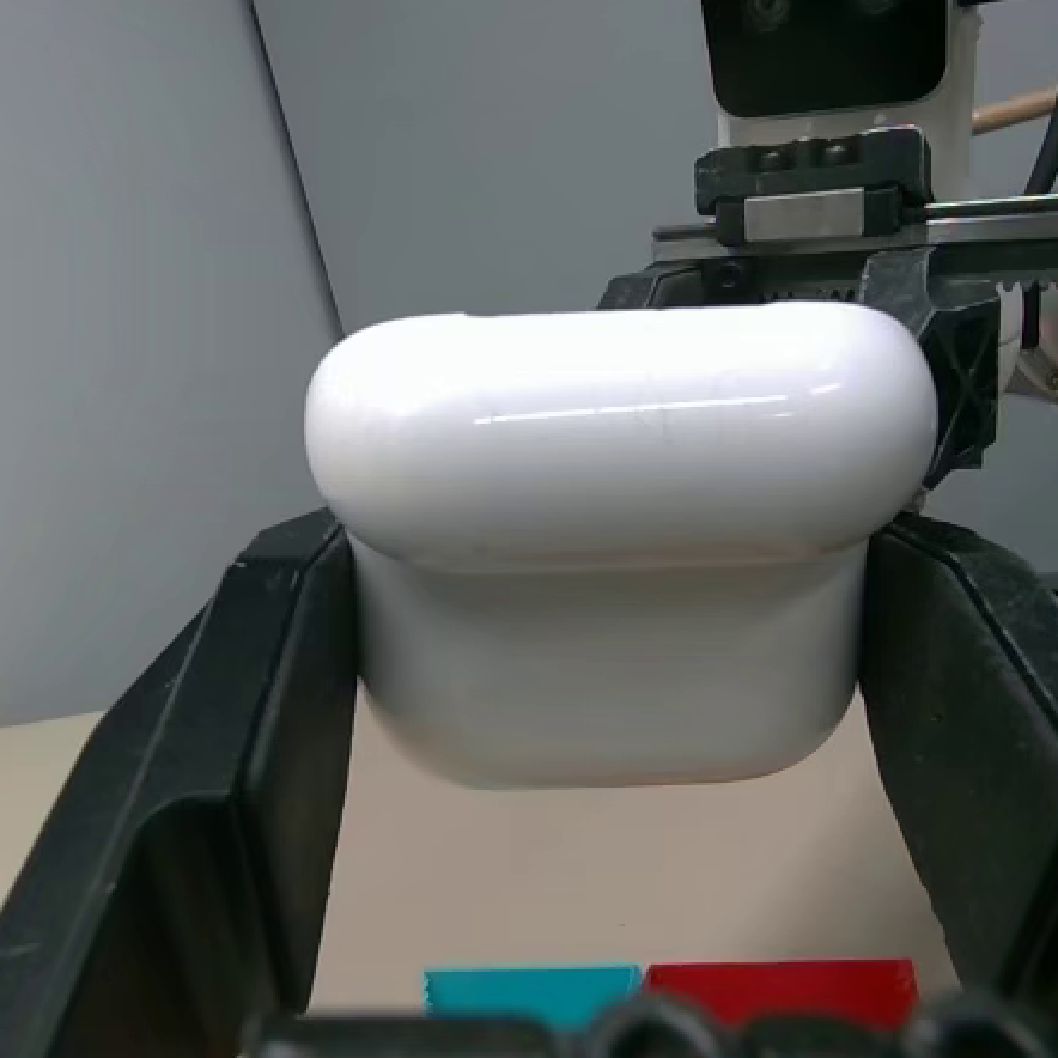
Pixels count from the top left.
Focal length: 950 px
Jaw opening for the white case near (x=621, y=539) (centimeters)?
4.5 cm
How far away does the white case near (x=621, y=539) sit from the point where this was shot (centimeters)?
7.6 cm
